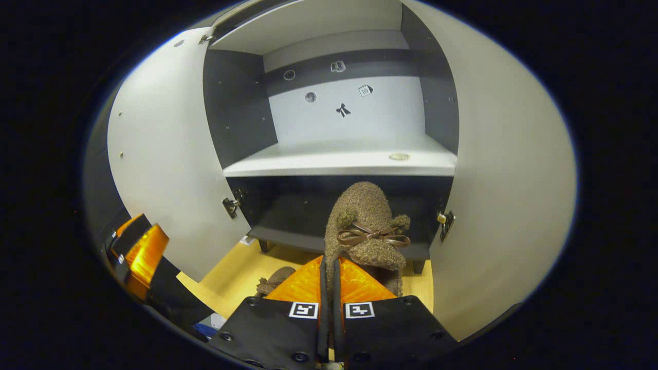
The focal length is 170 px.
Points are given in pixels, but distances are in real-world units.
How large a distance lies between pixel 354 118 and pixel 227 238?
50.8cm

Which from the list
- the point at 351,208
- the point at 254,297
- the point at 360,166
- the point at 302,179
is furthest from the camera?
the point at 302,179

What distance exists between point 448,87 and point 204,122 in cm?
48.8

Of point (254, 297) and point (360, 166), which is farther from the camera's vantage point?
point (360, 166)

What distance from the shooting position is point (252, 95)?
395 millimetres

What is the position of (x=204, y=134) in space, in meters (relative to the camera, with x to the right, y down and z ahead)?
(-0.284, -0.138, 0.271)

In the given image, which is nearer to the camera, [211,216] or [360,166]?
[360,166]

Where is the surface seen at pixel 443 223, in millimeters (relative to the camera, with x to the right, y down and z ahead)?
(175, 61, 204)

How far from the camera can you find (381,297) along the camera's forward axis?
2.91 inches

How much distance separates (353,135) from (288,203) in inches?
12.48

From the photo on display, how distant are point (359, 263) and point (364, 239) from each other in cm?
2.4

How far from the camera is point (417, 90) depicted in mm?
332

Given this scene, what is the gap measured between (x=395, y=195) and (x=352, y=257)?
1.280 feet

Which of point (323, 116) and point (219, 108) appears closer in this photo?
point (219, 108)

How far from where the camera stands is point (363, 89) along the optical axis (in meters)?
0.382

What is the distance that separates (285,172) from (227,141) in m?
0.222

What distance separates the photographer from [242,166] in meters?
0.346

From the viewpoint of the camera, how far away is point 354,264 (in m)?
0.122

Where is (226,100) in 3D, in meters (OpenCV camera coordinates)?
(-0.275, -0.265, 0.309)

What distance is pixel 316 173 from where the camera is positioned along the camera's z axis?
25.7 cm

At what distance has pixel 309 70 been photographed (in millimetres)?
382

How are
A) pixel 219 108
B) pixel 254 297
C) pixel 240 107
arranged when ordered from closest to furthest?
pixel 254 297
pixel 219 108
pixel 240 107

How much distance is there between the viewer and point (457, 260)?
14.1 centimetres
